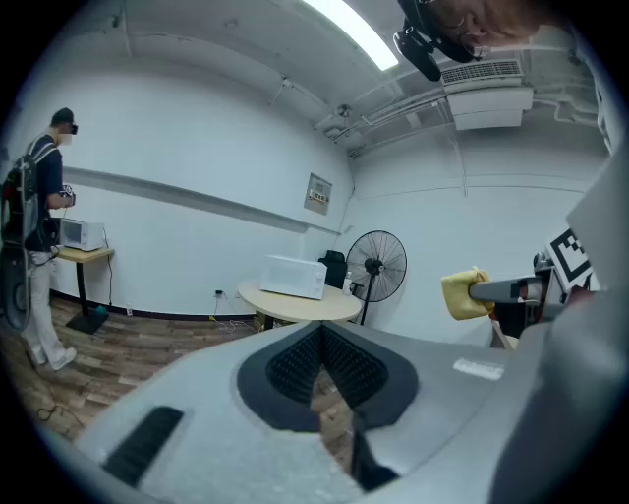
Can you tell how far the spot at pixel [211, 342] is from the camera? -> 117.4 centimetres.
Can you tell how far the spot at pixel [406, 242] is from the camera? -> 175.7 centimetres.
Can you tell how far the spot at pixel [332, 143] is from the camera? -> 223.1 centimetres.
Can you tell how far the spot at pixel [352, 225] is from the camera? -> 248.0 centimetres.
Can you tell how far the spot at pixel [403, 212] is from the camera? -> 184.0 centimetres.
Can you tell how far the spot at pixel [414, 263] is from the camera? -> 164.4 centimetres.
